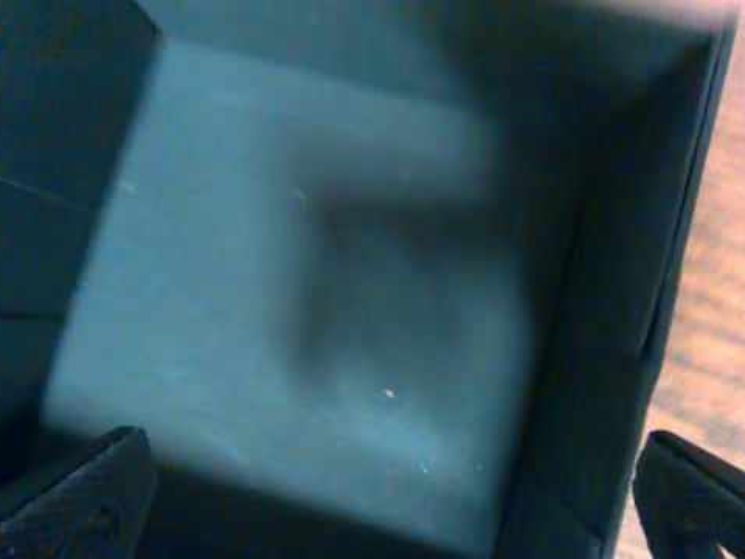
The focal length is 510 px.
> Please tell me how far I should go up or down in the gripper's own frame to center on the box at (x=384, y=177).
0.023 m up
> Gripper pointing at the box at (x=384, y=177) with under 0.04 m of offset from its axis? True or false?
true
